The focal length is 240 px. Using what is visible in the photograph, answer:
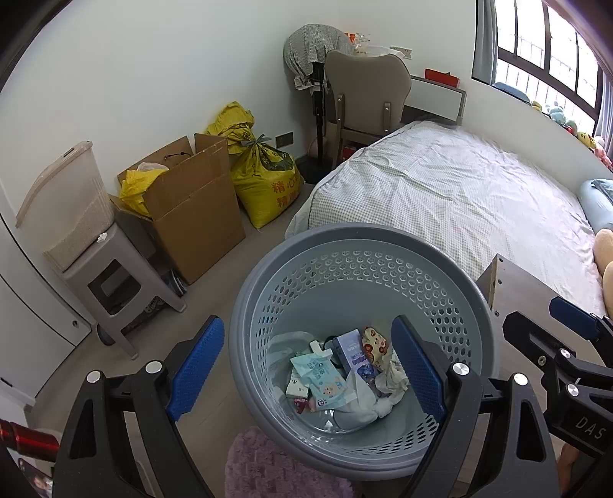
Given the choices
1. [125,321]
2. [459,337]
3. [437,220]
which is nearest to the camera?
[459,337]

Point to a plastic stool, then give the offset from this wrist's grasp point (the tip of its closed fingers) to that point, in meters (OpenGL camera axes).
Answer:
[114,283], offset (-0.930, -0.073, -0.721)

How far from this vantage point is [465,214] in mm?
480

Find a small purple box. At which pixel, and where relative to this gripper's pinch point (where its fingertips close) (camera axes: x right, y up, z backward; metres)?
(354,351), offset (0.078, -0.116, -0.240)

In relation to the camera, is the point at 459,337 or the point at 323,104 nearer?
the point at 459,337

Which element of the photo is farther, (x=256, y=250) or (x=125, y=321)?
(x=256, y=250)

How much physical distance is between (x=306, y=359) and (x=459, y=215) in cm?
47.0

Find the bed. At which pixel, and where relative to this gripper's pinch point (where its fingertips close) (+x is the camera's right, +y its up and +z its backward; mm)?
(452, 191), offset (403, 229, -414)

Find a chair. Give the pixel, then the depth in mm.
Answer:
[364,91], 938 mm

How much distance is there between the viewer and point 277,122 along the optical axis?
1297 mm

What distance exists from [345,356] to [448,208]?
423 mm

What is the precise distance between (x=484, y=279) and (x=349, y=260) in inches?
8.71

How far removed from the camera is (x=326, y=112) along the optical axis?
3.997ft

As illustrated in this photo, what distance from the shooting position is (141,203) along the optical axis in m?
0.602

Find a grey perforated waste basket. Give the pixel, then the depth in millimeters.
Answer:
[360,276], 320 millimeters

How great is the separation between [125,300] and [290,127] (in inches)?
55.20

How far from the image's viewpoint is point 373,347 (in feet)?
1.164

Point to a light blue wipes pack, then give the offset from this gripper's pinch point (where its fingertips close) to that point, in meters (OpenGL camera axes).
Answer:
[326,377], offset (0.029, -0.146, -0.205)

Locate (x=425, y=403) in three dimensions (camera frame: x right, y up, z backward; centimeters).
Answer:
(4.4, -5.3, -6.7)

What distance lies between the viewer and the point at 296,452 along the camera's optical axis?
114 mm

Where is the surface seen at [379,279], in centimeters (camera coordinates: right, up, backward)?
(9.9, -2.5, -31.5)

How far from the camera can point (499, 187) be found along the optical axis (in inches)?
23.63

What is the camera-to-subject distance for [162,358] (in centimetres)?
75.3
